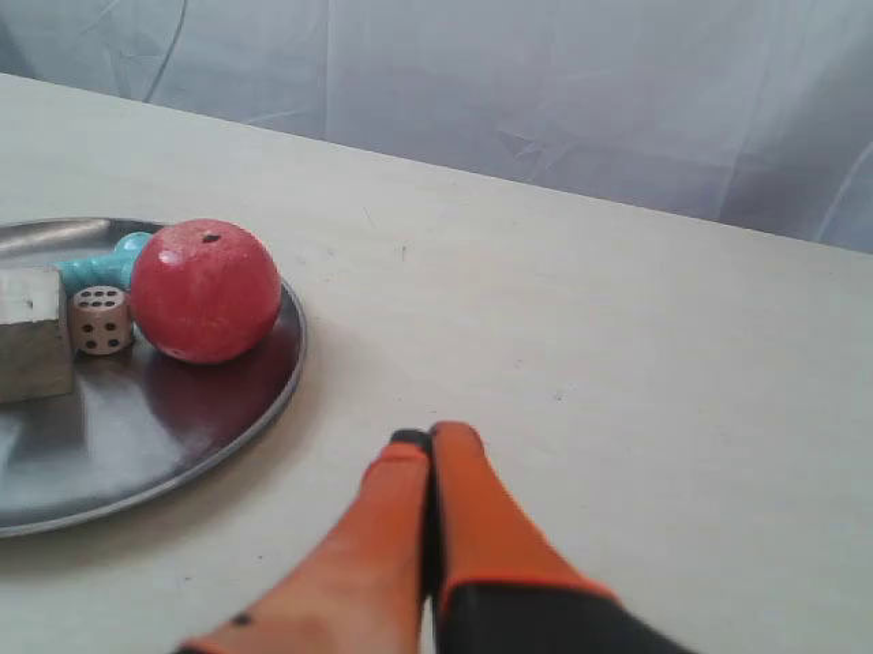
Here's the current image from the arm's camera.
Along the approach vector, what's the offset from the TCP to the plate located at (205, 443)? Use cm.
Roughly 19.3 cm.
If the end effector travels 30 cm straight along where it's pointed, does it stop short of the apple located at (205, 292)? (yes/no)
No.
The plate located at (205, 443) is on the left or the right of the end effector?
Left for the plate located at (205, 443).
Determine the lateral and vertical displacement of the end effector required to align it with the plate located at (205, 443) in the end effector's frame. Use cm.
The gripper should go 11.3 cm left and 11.5 cm down.
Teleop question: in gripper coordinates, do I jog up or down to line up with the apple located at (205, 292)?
In the gripper's own frame, the vertical direction toward the apple located at (205, 292) is down.
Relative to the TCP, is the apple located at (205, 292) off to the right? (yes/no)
No.
